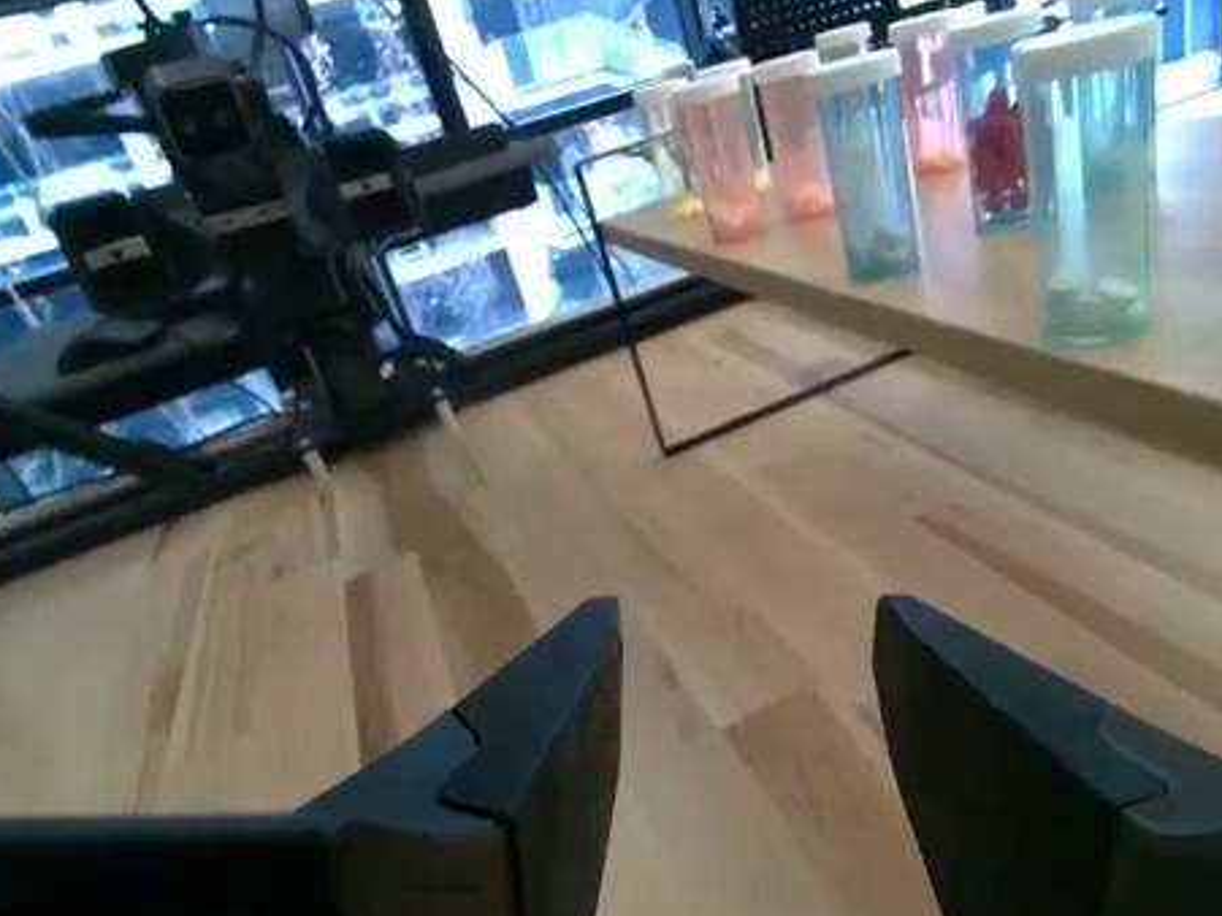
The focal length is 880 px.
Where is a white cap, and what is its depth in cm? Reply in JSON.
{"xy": [1104, 44], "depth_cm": 16.7}
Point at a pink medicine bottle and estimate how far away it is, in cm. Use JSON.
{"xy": [922, 44], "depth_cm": 35.0}
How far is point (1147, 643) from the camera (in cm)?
31.3
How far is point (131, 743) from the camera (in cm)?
41.3
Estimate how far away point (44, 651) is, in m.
0.523
